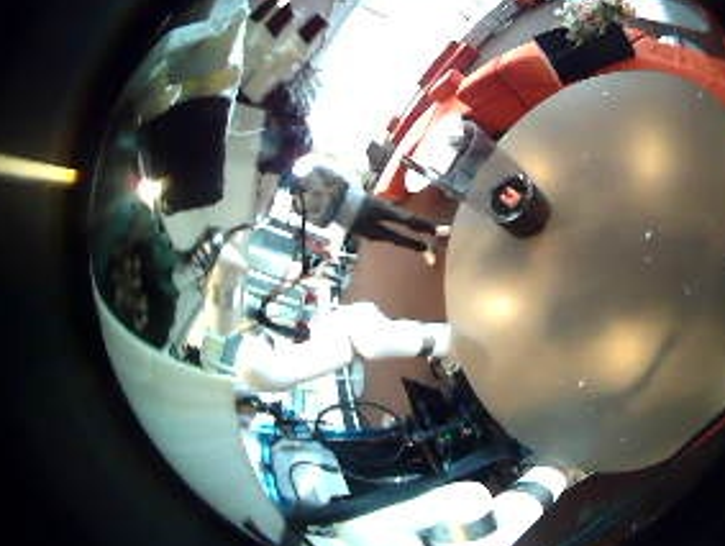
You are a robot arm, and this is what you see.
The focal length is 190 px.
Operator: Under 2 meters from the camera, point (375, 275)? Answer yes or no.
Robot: No
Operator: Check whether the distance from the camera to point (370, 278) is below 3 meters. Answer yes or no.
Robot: No
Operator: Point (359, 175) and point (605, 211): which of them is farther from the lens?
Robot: point (359, 175)
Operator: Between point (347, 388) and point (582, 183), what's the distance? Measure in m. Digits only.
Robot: 4.06
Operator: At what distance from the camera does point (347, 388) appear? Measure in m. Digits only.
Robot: 3.45
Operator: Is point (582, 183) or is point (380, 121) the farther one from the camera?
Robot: point (380, 121)
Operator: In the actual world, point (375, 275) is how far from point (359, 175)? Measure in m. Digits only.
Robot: 2.89
